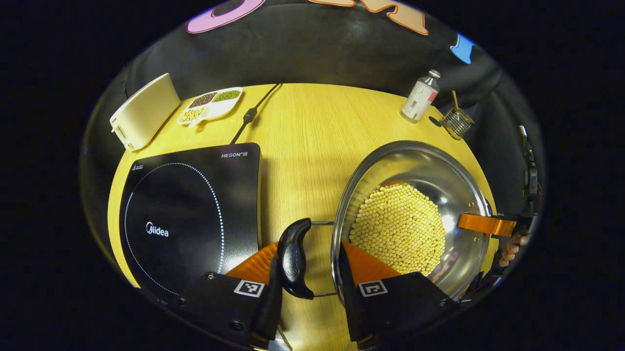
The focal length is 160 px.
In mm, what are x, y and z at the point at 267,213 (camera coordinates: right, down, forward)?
(-57, 50, 185)

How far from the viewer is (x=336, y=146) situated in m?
0.253

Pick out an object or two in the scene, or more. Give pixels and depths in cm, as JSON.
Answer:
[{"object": "pot", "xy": [412, 165], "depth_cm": 17.9}, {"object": "induction cooktop", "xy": [190, 214], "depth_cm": 12.8}]

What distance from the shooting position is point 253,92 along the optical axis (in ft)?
1.061

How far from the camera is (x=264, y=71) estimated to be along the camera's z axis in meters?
0.313

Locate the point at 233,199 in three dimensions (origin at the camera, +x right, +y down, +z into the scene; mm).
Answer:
(-83, 25, 146)

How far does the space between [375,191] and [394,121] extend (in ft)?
0.856

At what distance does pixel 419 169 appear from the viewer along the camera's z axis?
0.182 metres

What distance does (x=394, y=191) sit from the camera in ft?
0.644

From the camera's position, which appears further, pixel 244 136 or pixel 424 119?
pixel 424 119

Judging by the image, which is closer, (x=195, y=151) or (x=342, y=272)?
(x=342, y=272)

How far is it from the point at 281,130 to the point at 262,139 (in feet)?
0.130

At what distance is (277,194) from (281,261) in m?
0.112

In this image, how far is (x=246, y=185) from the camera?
0.155m

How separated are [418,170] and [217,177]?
0.262 metres

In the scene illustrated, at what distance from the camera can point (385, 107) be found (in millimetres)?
357

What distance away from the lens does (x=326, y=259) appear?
0.163 meters

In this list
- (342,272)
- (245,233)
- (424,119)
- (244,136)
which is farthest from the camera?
(424,119)
